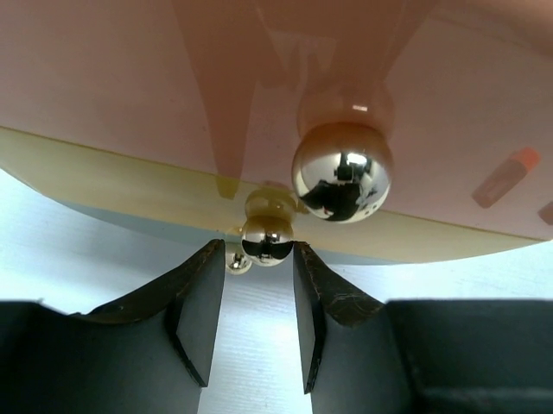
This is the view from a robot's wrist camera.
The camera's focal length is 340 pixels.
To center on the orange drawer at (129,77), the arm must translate left.
